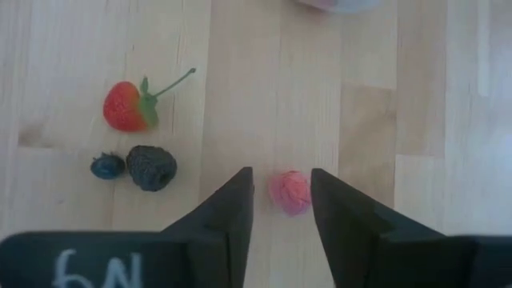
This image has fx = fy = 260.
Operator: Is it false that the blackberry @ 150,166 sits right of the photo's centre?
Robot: Yes
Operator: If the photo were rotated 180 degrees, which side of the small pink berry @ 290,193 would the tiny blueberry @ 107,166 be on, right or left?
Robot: Right
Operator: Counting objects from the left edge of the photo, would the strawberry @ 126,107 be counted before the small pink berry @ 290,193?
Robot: Yes
